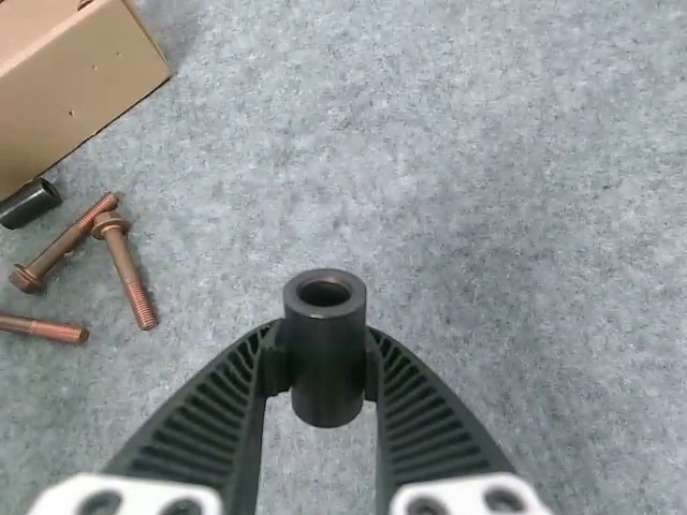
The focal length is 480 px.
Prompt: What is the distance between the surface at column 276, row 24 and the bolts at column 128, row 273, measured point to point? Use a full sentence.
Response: A string stretched from the surface at column 276, row 24 to the bolts at column 128, row 273 would measure 198 mm.

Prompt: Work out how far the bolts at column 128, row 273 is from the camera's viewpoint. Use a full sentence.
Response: From the lens, the bolts at column 128, row 273 is about 274 mm away.

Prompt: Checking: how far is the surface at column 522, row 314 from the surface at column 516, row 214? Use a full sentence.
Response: The 3D distance between the surface at column 522, row 314 and the surface at column 516, row 214 comes to 56 mm.

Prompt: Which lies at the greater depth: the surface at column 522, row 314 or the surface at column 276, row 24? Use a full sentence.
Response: Out of the surface at column 522, row 314 and the surface at column 276, row 24, the one further from the camera is the surface at column 276, row 24.

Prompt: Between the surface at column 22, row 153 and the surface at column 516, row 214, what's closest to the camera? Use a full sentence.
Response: Between the surface at column 516, row 214 and the surface at column 22, row 153, the nearer to the camera turns out to be the surface at column 516, row 214.

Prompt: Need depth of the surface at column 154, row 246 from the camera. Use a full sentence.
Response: Along the camera's viewing axis, the surface at column 154, row 246 is 288 mm out.

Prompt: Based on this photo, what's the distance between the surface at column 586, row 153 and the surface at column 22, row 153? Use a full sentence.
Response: From the surface at column 586, row 153 to the surface at column 22, row 153 it is 338 mm.

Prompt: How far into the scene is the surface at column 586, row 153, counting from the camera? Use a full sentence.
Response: The surface at column 586, row 153 appears at a camera distance of 269 mm.

